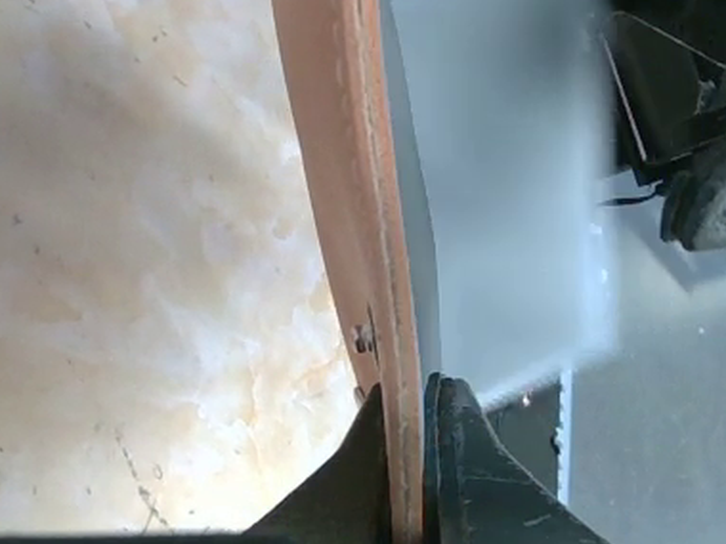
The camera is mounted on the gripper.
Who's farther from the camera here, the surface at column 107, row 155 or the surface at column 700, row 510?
the surface at column 700, row 510
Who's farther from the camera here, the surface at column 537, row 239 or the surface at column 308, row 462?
the surface at column 308, row 462
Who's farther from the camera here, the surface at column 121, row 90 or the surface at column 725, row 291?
the surface at column 725, row 291
